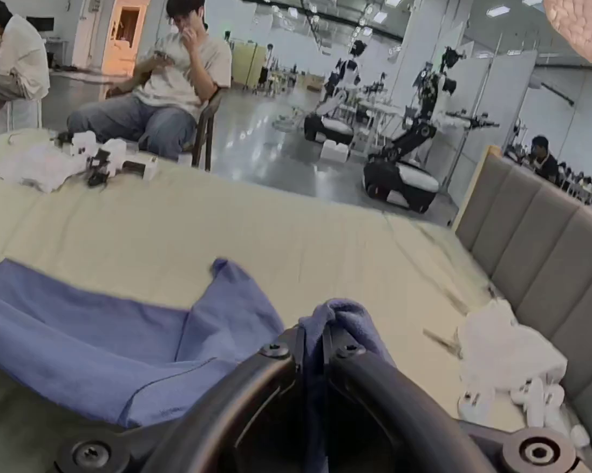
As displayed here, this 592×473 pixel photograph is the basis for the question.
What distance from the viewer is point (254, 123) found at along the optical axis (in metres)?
4.32

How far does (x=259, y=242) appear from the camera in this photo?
0.77 meters

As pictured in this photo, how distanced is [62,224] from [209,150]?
1353 millimetres

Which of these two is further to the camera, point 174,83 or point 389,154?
point 389,154

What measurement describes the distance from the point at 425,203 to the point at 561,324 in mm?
2219

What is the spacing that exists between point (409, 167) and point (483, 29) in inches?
239.58

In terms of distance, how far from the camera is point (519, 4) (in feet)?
14.26

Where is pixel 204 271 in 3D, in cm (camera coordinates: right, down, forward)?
(-19.3, 7.5, 62.9)

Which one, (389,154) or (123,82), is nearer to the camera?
(123,82)

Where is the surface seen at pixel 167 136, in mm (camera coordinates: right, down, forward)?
(-530, -393, 1137)

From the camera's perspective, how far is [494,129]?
2356mm

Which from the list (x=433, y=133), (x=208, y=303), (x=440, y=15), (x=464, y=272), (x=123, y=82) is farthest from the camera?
(x=440, y=15)

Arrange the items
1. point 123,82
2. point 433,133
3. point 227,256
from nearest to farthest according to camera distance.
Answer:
point 227,256 → point 123,82 → point 433,133

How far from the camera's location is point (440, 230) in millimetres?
1106

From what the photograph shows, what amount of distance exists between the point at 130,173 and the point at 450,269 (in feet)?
3.48

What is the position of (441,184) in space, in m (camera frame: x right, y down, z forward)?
(1.774, -0.613, 3.429)

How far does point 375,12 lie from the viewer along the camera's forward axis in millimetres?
5942

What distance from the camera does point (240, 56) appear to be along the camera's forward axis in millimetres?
6663

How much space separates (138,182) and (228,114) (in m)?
4.06

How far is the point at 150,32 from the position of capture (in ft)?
18.32

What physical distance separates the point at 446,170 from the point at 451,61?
4.990 feet

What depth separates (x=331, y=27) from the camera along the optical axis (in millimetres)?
6480

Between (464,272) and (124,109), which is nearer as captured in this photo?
(464,272)
